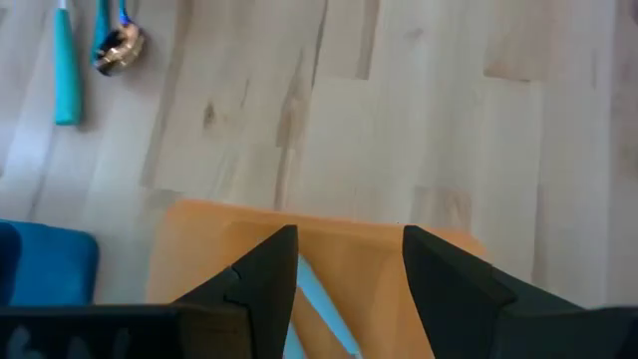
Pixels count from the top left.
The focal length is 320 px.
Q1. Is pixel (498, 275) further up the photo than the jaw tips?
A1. No.

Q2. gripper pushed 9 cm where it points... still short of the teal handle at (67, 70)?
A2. Yes.

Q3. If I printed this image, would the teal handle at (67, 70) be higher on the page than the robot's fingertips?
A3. Yes.

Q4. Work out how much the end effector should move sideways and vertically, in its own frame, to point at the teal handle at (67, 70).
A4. 9.2 in to the left, then 2.1 in up.

